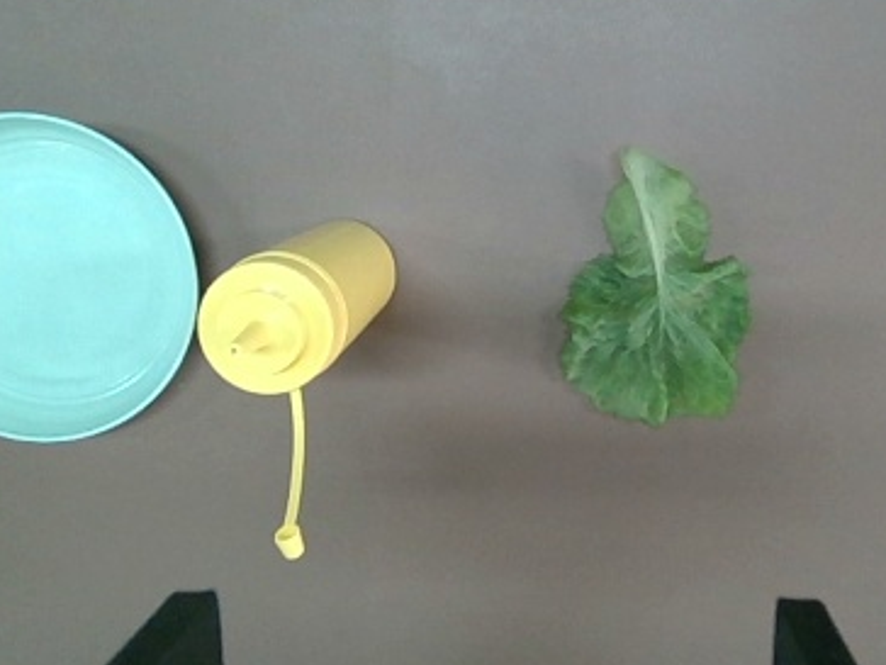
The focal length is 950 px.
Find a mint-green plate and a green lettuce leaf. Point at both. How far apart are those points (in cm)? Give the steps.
Mint-green plate: at (30, 256), depth ≈ 57.1 cm
Green lettuce leaf: at (655, 317), depth ≈ 57.0 cm
Gap in the image plane ≈ 38.3 cm
Depth gap = 57.1 − 57.0 = 0.1 cm
Total distance = √(gap in the image plane² + depth gap²) = √(38.3² + 0.1²) = 38.3 cm
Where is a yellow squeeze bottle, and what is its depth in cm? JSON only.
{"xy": [283, 310], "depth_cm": 41.3}
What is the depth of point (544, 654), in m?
0.625
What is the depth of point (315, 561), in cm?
61.3
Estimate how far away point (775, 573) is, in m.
0.618
